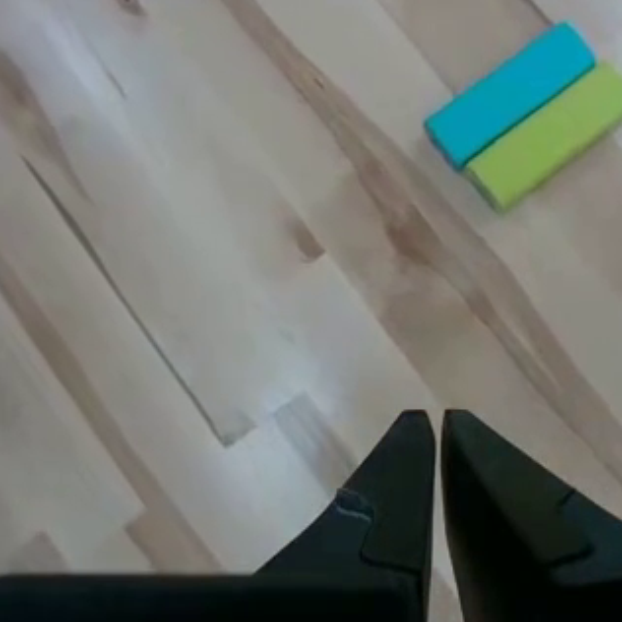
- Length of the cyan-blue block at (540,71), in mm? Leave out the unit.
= 78
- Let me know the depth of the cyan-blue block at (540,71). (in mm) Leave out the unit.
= 274
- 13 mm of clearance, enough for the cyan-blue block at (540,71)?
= no
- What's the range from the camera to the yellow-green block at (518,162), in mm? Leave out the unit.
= 271
